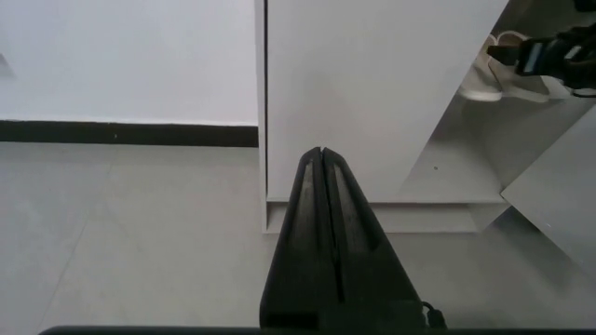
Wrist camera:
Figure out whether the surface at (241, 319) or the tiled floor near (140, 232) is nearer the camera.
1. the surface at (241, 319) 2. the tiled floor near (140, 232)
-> 1.
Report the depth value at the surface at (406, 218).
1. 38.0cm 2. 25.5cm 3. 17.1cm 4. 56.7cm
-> 4.
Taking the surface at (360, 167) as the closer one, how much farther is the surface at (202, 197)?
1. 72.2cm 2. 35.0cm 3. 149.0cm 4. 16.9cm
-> 4.
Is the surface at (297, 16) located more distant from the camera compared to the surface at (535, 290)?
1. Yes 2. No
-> 2.
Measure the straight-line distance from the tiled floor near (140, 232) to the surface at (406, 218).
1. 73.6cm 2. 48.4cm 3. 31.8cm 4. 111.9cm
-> 2.
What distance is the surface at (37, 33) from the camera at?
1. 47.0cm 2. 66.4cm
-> 1.
